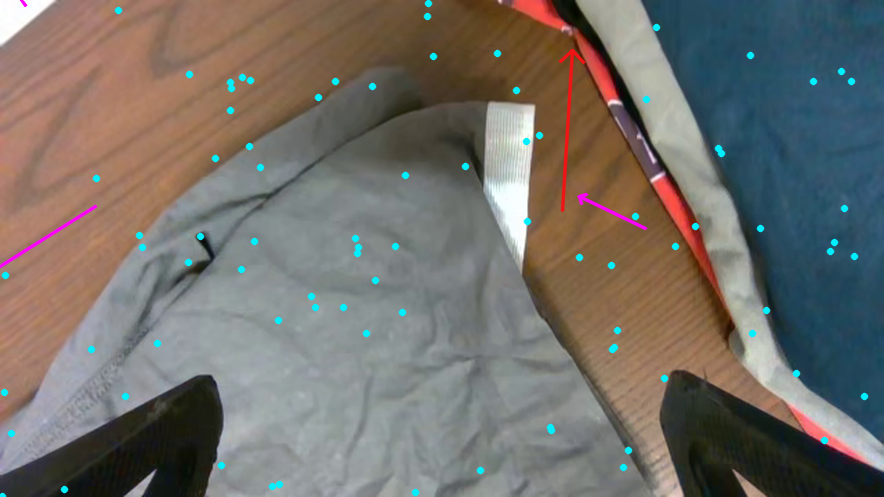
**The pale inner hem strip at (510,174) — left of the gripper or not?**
No.

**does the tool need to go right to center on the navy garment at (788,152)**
Yes.

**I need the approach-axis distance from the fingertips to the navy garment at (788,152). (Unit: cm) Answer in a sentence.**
The approach-axis offset between the TCP and the navy garment at (788,152) is 12.1 centimeters.

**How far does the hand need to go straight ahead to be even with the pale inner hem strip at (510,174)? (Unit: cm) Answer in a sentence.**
Moving straight along its axis, the tool tip reaches the level of the pale inner hem strip at (510,174) after 14.1 centimeters.

